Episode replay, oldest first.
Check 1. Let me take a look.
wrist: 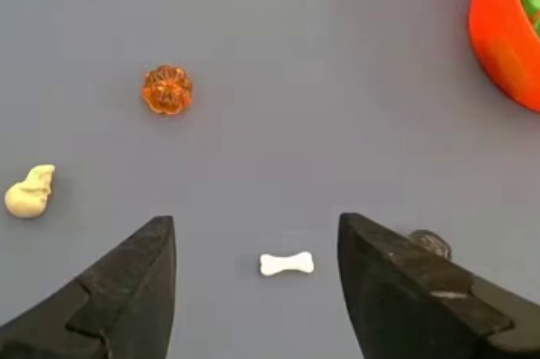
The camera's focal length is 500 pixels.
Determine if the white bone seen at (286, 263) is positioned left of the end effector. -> no
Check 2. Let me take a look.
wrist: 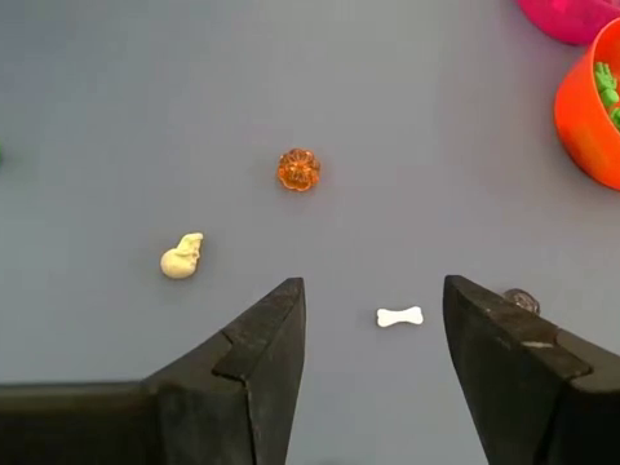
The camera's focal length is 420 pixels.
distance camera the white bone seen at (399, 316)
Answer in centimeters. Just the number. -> 22.1
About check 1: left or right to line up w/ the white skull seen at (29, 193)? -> left
